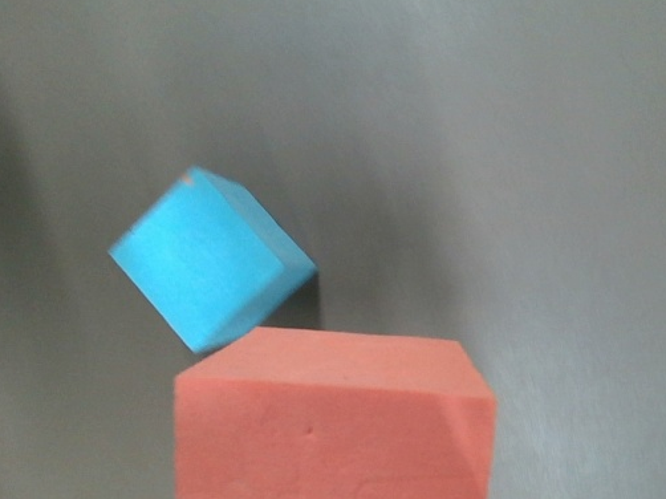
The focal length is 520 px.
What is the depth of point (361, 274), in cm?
27.9
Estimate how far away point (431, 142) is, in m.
0.27
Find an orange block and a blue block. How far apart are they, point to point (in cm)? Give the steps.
Orange block: at (333, 450), depth ≈ 10.7 cm
Blue block: at (207, 254), depth ≈ 22.8 cm
Offset across the image ≈ 8.3 cm
Depth offset = 22.8 - 10.7 = 12.1 cm
Straight-line distance = √(offset across the image² + depth offset²) = √(8.3² + 12.1²) = 14.7 cm
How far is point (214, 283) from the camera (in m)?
0.23
